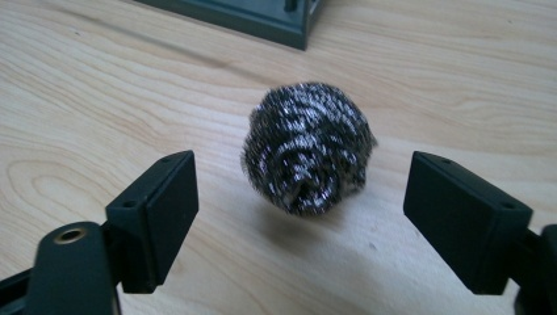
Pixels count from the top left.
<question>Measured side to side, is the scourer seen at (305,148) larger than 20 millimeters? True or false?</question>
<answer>True.</answer>
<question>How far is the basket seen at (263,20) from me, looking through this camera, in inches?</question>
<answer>The basket seen at (263,20) has a depth from the camera of 8.0 inches.</answer>
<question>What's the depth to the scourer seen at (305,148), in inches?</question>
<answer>The range from the camera to the scourer seen at (305,148) is 4.1 inches.</answer>
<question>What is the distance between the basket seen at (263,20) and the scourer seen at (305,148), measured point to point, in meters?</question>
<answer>A string stretched from the basket seen at (263,20) to the scourer seen at (305,148) would measure 0.137 meters.</answer>
